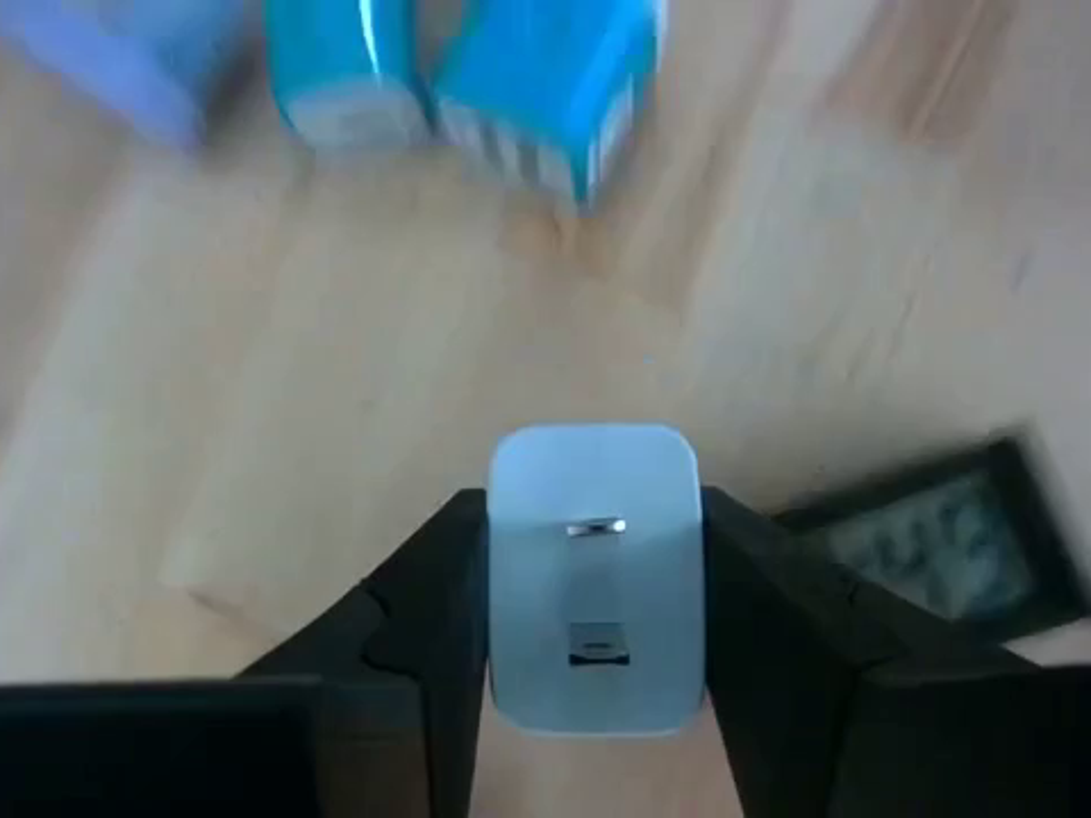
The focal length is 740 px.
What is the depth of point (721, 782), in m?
0.143
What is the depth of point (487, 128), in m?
0.139
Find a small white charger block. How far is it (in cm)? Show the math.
Position in the image: (589, 578)
Opposite edges: (594, 426), (599, 735)
Size in pixels = sqrt((599 - 594)**2 + (735 - 426)**2) = 309 px
Actual size ~ 3.9 cm
Depth = focal length * actual size / size in pixels = 740 * 3.9 / 309 = 9.3 cm
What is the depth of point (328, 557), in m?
0.159
